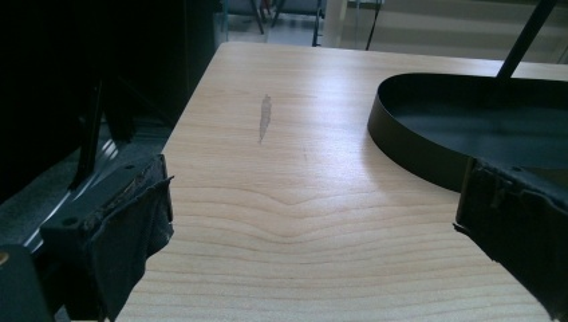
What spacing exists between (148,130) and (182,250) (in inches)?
44.88

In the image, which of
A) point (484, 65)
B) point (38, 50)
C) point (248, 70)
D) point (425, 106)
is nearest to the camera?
point (425, 106)

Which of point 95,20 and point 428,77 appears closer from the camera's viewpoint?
point 428,77

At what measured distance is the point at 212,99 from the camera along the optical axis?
0.29m

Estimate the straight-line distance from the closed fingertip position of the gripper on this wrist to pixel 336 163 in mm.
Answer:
110

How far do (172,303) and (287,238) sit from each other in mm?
63

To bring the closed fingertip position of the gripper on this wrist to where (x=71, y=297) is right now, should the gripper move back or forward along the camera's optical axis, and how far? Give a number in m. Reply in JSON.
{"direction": "back", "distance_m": 0.055}

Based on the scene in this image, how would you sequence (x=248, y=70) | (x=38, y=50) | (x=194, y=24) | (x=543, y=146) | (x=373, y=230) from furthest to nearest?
(x=194, y=24) > (x=38, y=50) > (x=248, y=70) > (x=543, y=146) > (x=373, y=230)

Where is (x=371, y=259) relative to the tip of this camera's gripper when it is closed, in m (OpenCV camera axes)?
(0.036, 0.049, 0.039)

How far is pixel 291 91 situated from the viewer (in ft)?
1.04

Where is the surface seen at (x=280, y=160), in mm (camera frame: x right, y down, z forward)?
(-3, -1, 215)

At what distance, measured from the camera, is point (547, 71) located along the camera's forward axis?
0.46m

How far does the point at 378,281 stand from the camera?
0.462 feet

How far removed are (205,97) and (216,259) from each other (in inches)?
7.56

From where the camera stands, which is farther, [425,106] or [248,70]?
[248,70]

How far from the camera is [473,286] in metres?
0.14

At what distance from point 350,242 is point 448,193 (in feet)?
0.29

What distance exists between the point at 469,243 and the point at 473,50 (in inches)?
38.14

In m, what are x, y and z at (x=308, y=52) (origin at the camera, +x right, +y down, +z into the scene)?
(0.038, -0.166, 0.445)

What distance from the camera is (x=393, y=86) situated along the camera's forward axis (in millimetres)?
283

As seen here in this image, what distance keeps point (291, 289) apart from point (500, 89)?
0.31 metres

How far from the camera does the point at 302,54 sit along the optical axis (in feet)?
1.42

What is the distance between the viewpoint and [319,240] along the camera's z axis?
0.520ft

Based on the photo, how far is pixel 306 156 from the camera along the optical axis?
0.22 m

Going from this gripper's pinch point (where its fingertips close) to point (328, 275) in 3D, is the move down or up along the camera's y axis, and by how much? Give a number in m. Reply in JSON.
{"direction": "down", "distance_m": 0.054}

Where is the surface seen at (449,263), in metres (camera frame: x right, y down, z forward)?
(0.087, 0.054, 0.151)

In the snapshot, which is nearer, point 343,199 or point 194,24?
point 343,199
